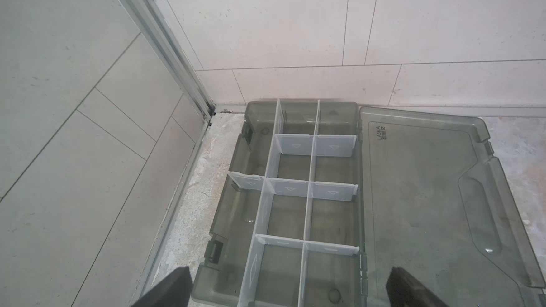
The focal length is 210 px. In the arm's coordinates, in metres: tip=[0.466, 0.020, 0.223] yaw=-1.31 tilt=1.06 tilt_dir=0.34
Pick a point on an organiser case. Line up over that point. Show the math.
Organiser case: pixel (360, 218)
Where the gripper would land: (313, 294)
Offset right in the image ≈ 0.075 m
Offset up in the image ≈ 0.086 m
Image right, in the arm's axes = (cos(yaw), sin(yaw)) = (cos(-1.31), sin(-1.31)) = (0.258, -0.966)
Image up, in the arm's axes = (-sin(yaw), cos(yaw)) = (0.966, 0.258)
Move = offset right · image right + offset up · image up = 0.075 · (0.258, -0.966) + 0.086 · (0.966, 0.258) = (0.102, -0.050) m
New position = tip + move = (0.466, 0.020) + (0.102, -0.050) = (0.568, -0.030) m
Distance to move = √(0.102² + (-0.050)²) = 0.114 m
Lined up before moving (within 0.02 m)? 0.114 ≥ 0.02, so no
